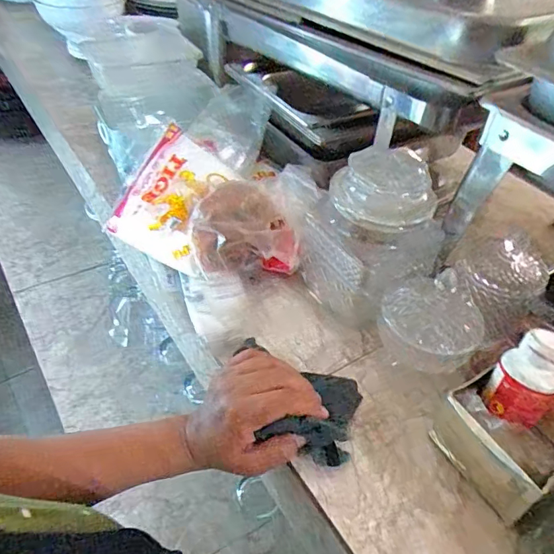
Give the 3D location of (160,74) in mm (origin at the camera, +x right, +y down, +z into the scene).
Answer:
(-182, -317, 738)

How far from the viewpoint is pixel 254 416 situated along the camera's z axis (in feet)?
1.28

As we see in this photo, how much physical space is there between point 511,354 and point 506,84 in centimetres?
23.8

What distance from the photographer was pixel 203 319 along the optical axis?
1.551 feet

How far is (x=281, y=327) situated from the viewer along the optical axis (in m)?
0.50

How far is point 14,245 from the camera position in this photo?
3.390 ft

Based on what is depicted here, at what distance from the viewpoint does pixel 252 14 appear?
0.65 metres

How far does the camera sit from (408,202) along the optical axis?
43.4cm

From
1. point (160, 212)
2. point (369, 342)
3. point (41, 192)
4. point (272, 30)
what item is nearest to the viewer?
point (369, 342)

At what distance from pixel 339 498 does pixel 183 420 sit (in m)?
0.16

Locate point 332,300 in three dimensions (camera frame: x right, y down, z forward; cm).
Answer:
(5.9, 2.5, 50.4)

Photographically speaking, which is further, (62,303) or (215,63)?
(62,303)

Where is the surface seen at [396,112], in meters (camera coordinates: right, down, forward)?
(0.131, -0.179, 0.516)

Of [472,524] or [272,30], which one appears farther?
[272,30]

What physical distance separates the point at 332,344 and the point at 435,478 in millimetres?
156

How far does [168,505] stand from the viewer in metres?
0.65

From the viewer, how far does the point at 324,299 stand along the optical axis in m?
0.51

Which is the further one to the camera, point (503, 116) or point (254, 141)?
point (254, 141)

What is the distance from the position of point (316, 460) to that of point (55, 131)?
74.8cm

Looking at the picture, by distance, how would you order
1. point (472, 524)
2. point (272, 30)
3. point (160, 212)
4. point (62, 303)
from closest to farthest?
point (472, 524), point (160, 212), point (272, 30), point (62, 303)

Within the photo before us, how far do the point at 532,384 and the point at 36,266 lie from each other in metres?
0.94

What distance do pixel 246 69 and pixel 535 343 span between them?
57.6cm

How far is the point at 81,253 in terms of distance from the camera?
3.288ft
